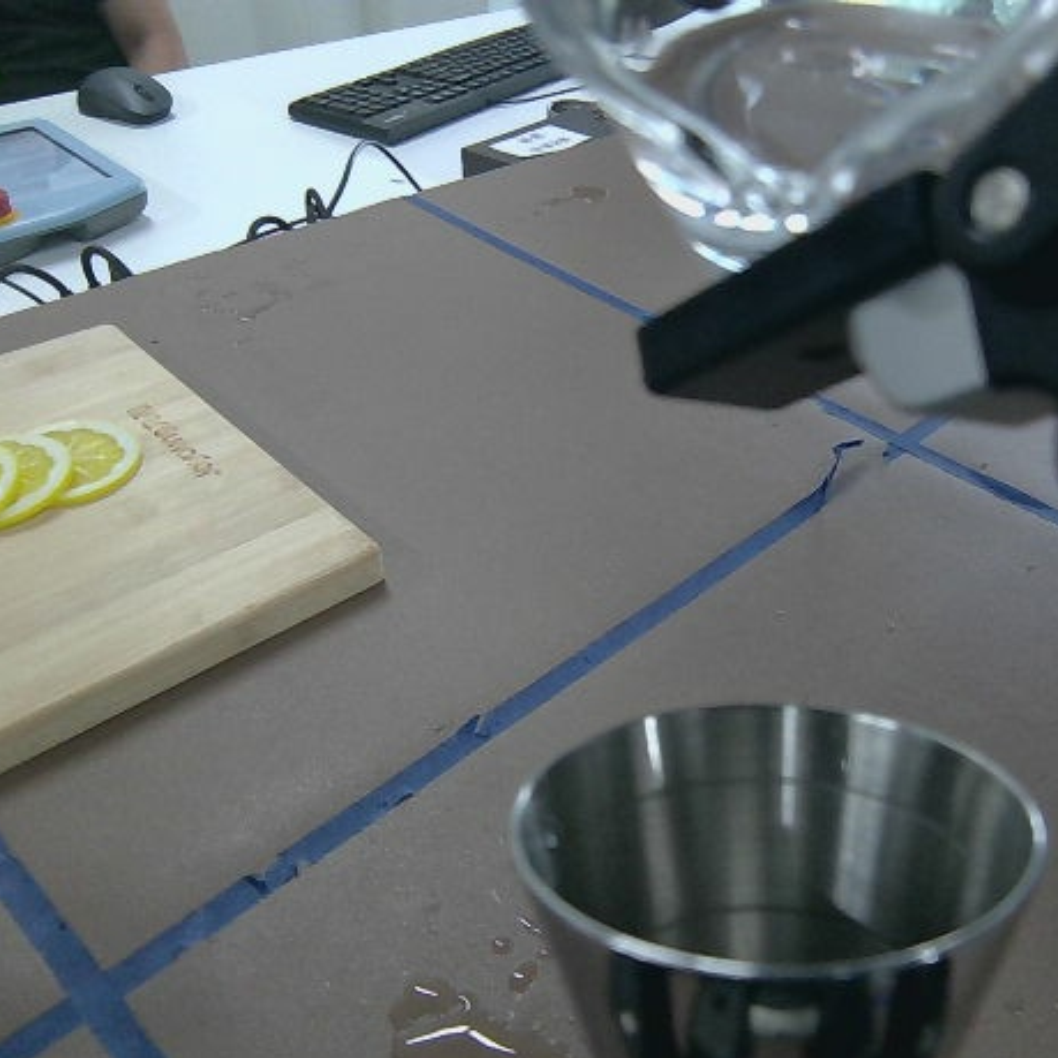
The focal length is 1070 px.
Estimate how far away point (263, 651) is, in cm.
38.9
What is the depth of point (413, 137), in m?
1.103
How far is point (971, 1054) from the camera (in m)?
0.286
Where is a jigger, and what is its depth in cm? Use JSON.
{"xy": [782, 893], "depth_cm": 18.9}
